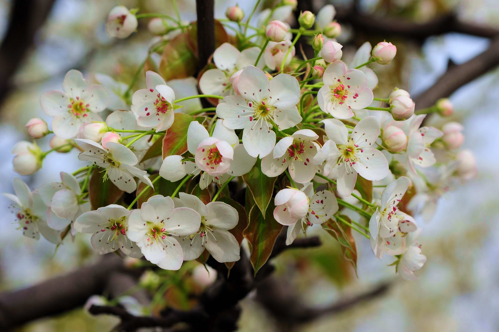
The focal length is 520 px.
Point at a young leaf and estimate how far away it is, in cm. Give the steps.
Pixel: (261, 236)
Edge pixels: (255, 274), (267, 209)
Span in pixels = √((267 − 255)² + (274 − 209)²) = 66 px
Physical span ≈ 2.4 cm
Depth = focal length × physical span ÷ span in pixels = 520 × 2.4 ÷ 66 = 18.9 cm
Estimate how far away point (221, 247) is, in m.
0.183
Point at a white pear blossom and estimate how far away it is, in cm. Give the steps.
Pixel: (211, 155)
Edge pixels: (161, 165), (255, 157)
Span in pixels = √((255 − 161)² + (165 − 157)²) = 94 px
Physical span ≈ 3.1 cm
Depth = focal length × physical span ÷ span in pixels = 520 × 3.1 ÷ 94 = 17.1 cm
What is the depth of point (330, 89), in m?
0.176
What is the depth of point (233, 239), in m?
0.183
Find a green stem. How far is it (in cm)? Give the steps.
Pixel: (352, 194)
Edge pixels: (315, 173), (375, 207)
Span in pixels = √((375 − 315)² + (207 − 173)²) = 69 px
Physical span ≈ 2.5 cm
Depth = focal length × physical span ÷ span in pixels = 520 × 2.5 ÷ 69 = 18.8 cm
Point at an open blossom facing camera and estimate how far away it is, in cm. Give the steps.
Pixel: (261, 108)
Edge pixels: (242, 142), (282, 73)
Span in pixels = √((282 − 242)² + (142 − 73)²) = 80 px
Physical span ≈ 2.6 cm
Depth = focal length × physical span ÷ span in pixels = 520 × 2.6 ÷ 80 = 16.9 cm
